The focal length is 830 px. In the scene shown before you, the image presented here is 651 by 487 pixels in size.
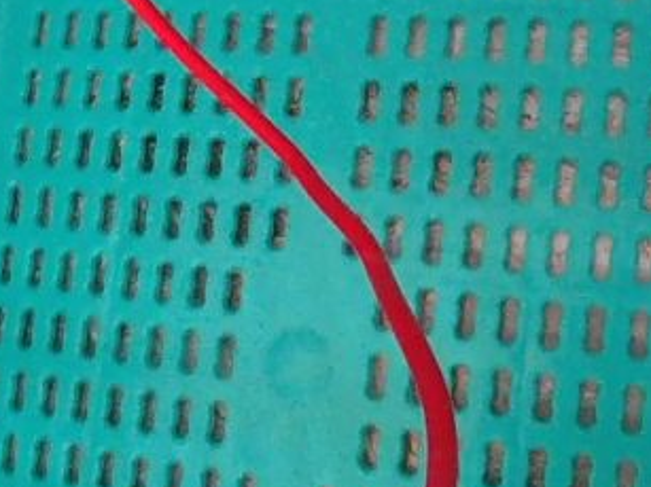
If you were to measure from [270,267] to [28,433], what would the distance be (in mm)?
73

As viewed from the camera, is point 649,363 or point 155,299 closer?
point 649,363

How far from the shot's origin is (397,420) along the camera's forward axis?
178 millimetres

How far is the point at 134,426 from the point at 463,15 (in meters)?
0.121

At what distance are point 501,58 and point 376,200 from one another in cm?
4.2

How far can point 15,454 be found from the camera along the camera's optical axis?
0.713ft

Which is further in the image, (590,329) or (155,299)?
(155,299)

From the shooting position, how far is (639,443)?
0.161m

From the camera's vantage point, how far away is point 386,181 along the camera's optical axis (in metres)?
0.184

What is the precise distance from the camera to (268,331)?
0.190 meters

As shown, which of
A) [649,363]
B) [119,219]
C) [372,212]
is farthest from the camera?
[119,219]

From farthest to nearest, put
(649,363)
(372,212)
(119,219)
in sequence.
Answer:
(119,219)
(372,212)
(649,363)

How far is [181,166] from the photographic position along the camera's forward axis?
212 mm

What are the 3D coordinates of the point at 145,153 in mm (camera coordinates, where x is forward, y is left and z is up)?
(209, 44, 22)

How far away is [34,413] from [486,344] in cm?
11.1

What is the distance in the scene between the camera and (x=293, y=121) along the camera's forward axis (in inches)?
7.60

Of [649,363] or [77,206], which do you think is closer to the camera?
[649,363]

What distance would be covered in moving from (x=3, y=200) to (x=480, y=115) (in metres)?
0.122

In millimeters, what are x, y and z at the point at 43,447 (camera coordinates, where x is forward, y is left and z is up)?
(213, 69, -51)

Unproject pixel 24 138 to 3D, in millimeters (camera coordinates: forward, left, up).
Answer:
(220, 76, 27)

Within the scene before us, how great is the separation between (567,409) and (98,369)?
0.110m

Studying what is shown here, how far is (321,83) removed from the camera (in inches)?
7.55

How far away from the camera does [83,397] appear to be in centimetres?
21.2
